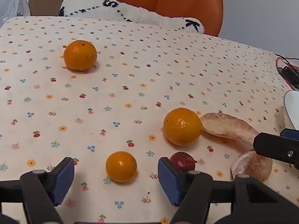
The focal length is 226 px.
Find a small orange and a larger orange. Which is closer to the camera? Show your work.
Small orange: at (121, 166), depth ≈ 17.2 cm
Larger orange: at (183, 126), depth ≈ 20.4 cm
Comparison: 17.2 < 20.4
Closer: small orange
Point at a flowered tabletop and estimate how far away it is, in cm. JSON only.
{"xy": [23, 94], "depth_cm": 23.7}
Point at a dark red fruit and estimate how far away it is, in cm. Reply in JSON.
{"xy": [184, 161], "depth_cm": 18.5}
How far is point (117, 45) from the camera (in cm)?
35.9
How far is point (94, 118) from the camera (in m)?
0.230
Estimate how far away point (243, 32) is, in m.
1.235
